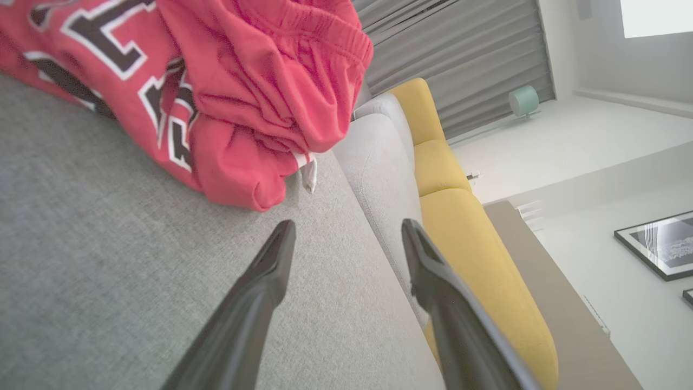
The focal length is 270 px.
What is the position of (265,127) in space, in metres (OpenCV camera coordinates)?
(-0.045, -0.045, 0.148)

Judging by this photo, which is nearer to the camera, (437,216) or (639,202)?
(437,216)

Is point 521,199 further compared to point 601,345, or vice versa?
point 521,199

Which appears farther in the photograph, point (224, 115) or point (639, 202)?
point (639, 202)

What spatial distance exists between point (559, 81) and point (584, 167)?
1.948m

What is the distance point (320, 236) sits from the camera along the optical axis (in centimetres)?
26.8

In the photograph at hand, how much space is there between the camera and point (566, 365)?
2.907 feet

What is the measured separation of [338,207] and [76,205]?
9.98 inches

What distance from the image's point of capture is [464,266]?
3.489 ft

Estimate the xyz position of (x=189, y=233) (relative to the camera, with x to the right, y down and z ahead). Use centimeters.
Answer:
(-8.8, 1.5, 14.7)

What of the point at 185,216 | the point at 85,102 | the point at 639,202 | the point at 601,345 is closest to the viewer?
the point at 85,102

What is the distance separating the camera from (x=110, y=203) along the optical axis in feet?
0.387

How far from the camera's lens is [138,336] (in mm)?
114

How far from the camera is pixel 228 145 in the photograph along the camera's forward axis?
147mm

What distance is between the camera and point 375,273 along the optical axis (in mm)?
380

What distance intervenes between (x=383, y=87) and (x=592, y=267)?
115.05 inches

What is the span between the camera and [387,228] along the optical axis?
698mm

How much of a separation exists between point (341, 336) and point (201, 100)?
0.720 feet

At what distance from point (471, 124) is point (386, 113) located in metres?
2.353

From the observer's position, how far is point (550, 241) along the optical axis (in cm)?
172.0

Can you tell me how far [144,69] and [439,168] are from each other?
2.077 m

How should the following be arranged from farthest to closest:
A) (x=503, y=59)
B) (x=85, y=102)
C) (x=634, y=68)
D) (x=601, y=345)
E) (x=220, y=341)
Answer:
(x=503, y=59), (x=634, y=68), (x=601, y=345), (x=85, y=102), (x=220, y=341)

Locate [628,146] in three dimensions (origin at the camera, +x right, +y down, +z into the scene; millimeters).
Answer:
(1972, -420, 1757)
